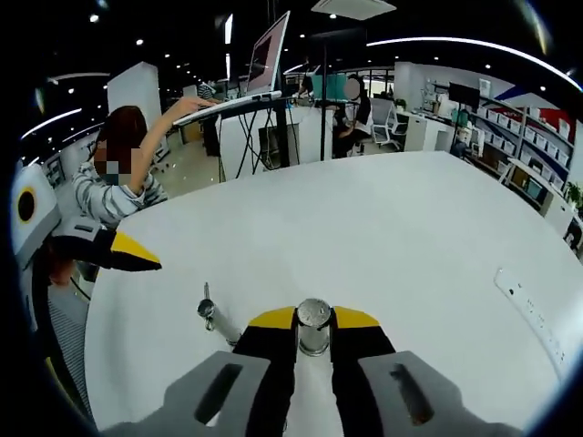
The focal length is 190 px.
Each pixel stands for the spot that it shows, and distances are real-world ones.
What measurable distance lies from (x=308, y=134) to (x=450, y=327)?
1.917m

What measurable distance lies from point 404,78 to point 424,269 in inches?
225.08

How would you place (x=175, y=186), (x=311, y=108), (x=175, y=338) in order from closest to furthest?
(x=175, y=338)
(x=311, y=108)
(x=175, y=186)

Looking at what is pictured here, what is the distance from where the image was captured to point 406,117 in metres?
2.563

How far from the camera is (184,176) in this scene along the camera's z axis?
88.79 inches

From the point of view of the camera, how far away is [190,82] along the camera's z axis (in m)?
2.982

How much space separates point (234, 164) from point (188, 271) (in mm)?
1653

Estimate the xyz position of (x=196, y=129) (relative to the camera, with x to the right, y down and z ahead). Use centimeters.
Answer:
(-247.1, -214.3, 355.8)

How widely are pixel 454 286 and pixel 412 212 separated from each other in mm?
157

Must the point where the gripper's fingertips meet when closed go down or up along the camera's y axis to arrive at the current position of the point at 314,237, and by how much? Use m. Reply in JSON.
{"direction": "up", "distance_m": 0.042}

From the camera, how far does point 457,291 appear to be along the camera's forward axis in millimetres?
168

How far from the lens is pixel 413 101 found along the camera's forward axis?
12.200 ft

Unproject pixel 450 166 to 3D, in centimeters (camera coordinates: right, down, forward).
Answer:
(53.5, -20.5, 52.7)

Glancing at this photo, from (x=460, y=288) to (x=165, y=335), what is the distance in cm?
34.7

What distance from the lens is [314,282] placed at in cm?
19.9

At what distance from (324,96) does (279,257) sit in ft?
4.903

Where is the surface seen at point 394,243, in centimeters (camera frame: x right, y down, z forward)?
(12.5, 2.9, 24.1)

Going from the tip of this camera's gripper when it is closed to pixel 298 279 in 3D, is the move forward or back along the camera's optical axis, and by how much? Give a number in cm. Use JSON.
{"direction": "forward", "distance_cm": 7.7}

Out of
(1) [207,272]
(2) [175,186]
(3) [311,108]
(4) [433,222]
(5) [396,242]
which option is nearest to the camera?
(1) [207,272]

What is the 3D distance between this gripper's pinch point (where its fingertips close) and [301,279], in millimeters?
78

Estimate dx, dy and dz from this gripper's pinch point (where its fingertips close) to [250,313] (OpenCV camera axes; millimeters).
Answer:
(-56, 28, 44)

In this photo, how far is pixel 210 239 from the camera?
0.253 m

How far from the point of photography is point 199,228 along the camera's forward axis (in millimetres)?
274

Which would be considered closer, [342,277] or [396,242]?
[342,277]

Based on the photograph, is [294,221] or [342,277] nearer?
[342,277]

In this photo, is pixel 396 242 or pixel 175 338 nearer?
pixel 175 338

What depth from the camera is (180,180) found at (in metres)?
2.153
